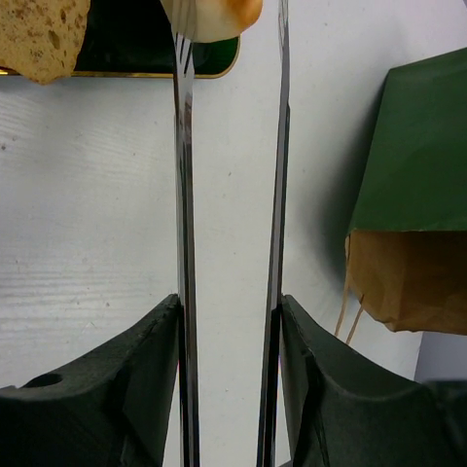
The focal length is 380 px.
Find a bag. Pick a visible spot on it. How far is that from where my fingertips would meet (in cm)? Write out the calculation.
Where the fingertips would meet: at (235, 299), depth ≈ 14.8 cm
Bag: at (437, 224), depth ≈ 31.0 cm
Forward = object depth - fingertip depth = 31.0 - 14.8 = 16.2 cm
Right of the fingertips ≈ 15.7 cm
Down from the fingertips ≈ -3.5 cm
Distance = √(forward² + right² + down²) = √(16.2² + 15.7² + (-3.5)²) = 22.8 cm
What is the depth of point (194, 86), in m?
0.279
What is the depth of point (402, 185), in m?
0.347
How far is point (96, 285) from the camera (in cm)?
24.8
